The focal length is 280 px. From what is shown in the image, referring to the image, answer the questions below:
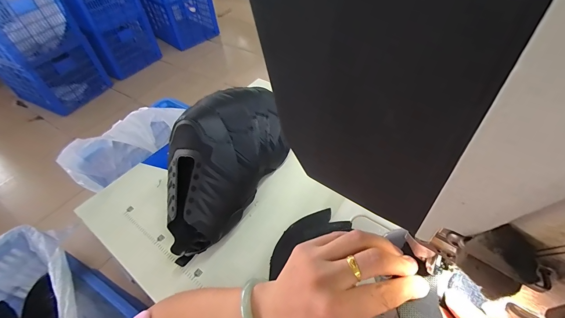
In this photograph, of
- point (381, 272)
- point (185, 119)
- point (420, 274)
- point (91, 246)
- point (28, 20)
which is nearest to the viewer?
point (381, 272)

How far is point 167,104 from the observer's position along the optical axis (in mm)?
1044

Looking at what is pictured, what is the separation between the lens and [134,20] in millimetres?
2174

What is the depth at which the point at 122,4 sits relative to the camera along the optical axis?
212.9 centimetres

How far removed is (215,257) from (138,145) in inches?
27.62

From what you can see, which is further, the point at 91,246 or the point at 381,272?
the point at 91,246

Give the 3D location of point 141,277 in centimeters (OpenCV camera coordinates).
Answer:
(-22.1, 18.5, 44.0)

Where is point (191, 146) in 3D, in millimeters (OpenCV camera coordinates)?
(-135, -19, 418)

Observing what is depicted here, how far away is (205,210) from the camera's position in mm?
421

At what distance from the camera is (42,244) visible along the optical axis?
0.668 m

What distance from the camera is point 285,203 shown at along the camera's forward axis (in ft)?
1.697

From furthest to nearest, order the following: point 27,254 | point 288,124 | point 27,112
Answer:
point 27,112 > point 27,254 > point 288,124

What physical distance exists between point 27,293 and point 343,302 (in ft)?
3.080

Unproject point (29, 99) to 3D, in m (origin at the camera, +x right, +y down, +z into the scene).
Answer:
(-1.792, -0.424, 1.987)

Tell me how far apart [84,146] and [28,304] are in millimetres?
440

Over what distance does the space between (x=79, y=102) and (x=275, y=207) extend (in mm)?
2326

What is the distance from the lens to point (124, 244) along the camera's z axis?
47.3 centimetres

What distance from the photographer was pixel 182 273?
17.14 inches

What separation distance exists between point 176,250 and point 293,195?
21.9cm

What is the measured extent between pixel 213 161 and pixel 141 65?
7.858 feet

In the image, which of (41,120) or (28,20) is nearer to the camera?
(28,20)

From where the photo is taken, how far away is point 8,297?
2.391 ft

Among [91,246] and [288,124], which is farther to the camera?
[91,246]
